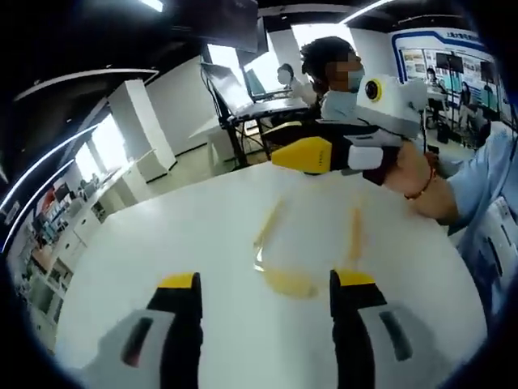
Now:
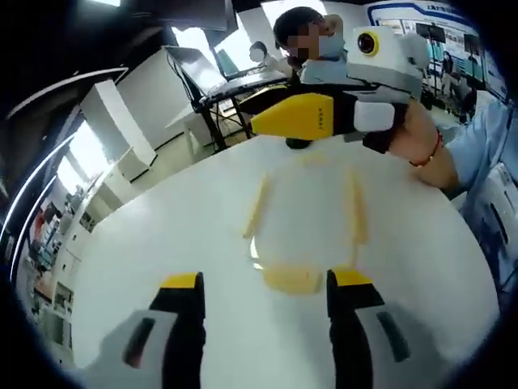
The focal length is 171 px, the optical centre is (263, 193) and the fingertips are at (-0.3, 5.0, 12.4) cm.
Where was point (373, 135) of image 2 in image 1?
[368, 171]
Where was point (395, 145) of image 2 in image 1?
[389, 179]
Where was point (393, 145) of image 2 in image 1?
[388, 179]
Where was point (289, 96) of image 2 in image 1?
[299, 138]
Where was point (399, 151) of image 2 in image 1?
[393, 184]
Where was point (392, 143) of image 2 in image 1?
[387, 177]
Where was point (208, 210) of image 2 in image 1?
[223, 219]
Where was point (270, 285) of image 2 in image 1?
[274, 289]
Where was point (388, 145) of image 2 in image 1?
[384, 179]
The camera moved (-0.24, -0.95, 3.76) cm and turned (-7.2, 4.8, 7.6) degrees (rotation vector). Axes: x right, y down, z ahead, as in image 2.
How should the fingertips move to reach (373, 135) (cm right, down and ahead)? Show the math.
In image 1: (368, 171)
Lens distortion: too large to triangulate
Depth by eye ~ 14.4 cm
Right of the camera ~ 11.5 cm
Down from the camera ~ -6.1 cm
Offset = (right, down, depth) - fingertips = (11.5, -6.1, 14.4) - (-0.3, 5.0, 12.4) = (11.8, -11.1, 2.0) cm
Between the fingers? no
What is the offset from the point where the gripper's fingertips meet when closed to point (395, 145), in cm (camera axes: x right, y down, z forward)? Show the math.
In image 1: (389, 179)
Lens distortion: too large to triangulate
Depth by eye ~ 14.4 cm
Right of the camera ~ 14.8 cm
Down from the camera ~ -5.4 cm
Offset = (right, down, depth) - fingertips = (14.8, -5.4, 14.4) - (-0.3, 5.0, 12.4) = (15.1, -10.4, 2.0) cm
Between the fingers? no
